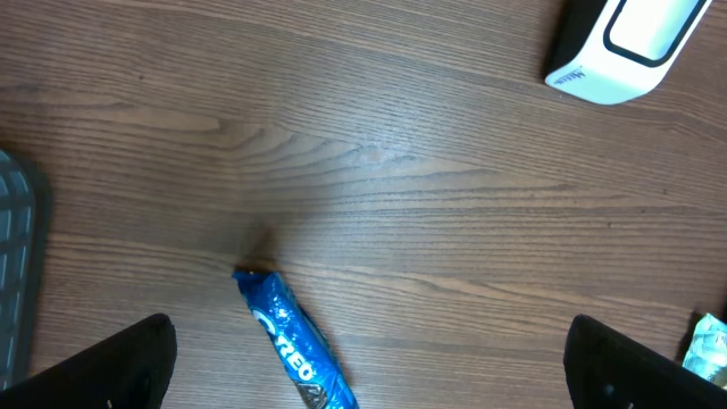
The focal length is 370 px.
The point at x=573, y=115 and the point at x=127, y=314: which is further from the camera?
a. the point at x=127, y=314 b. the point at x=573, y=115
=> b. the point at x=573, y=115
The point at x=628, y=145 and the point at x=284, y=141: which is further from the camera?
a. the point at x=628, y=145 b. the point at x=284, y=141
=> a. the point at x=628, y=145
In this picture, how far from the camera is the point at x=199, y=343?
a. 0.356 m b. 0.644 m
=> a. 0.356 m
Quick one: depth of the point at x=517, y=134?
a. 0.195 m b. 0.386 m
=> b. 0.386 m
